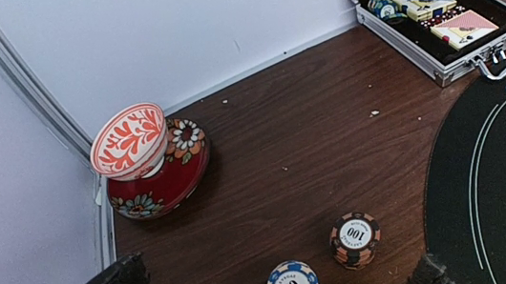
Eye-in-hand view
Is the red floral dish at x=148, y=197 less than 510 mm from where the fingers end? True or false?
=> true
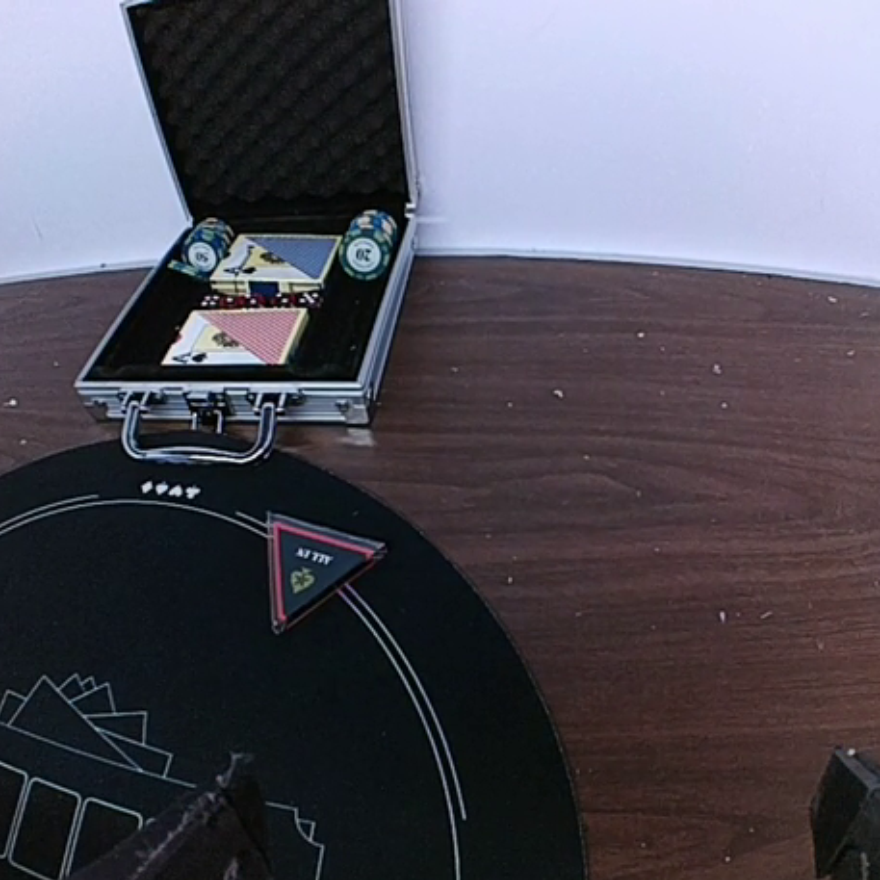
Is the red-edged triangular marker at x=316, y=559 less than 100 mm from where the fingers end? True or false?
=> false
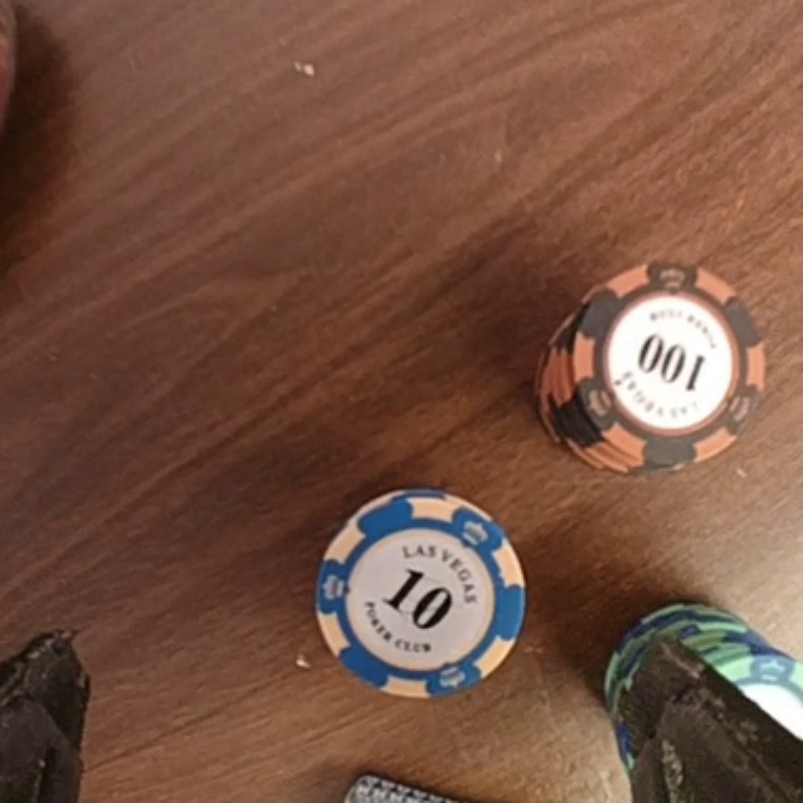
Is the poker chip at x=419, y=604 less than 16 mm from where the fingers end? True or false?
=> false
